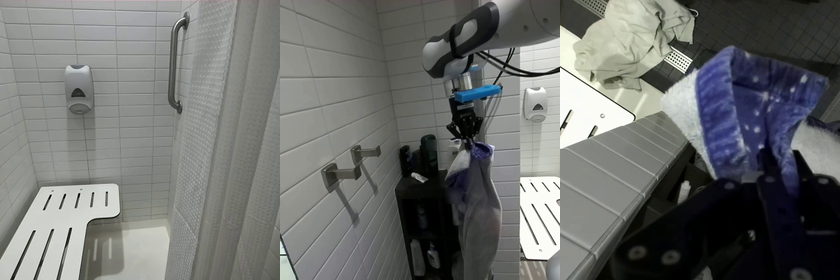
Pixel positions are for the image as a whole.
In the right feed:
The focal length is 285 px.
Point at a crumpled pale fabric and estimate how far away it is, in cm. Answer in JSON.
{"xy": [627, 42], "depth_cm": 132.5}
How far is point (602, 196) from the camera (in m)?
0.38
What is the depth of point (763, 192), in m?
0.11
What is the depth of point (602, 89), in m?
1.39
